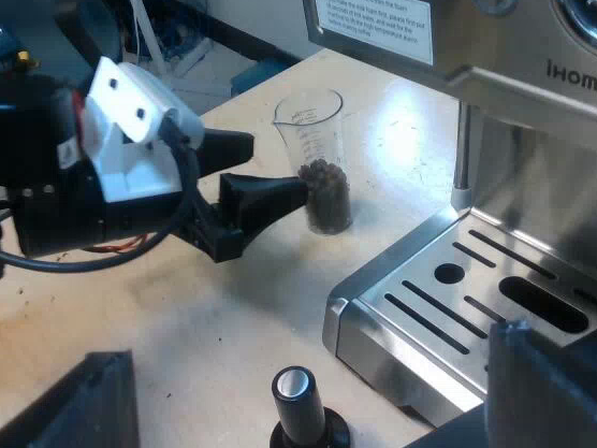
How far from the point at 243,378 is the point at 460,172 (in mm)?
202

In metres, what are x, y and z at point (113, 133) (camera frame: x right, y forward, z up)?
(-0.111, 0.396, 0.054)

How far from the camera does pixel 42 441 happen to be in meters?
0.08

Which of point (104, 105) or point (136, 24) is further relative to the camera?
point (136, 24)

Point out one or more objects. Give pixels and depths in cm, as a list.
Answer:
- brushed-steel espresso machine (506, 32): 21.8 cm

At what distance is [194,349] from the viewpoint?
0.48 metres

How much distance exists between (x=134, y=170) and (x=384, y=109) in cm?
33.7

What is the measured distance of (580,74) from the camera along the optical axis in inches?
8.02

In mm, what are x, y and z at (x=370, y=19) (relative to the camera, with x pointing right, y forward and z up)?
(30, 270, 83)

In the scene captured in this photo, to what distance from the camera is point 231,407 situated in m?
0.44

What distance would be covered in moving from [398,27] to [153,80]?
0.19m

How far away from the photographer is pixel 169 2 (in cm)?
280.1

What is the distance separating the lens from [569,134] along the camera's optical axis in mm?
219

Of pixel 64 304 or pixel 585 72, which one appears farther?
pixel 64 304

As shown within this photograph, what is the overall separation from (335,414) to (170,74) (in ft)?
7.53

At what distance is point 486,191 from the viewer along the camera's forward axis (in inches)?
17.15

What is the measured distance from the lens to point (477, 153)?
0.41m

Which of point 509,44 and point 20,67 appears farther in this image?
point 20,67
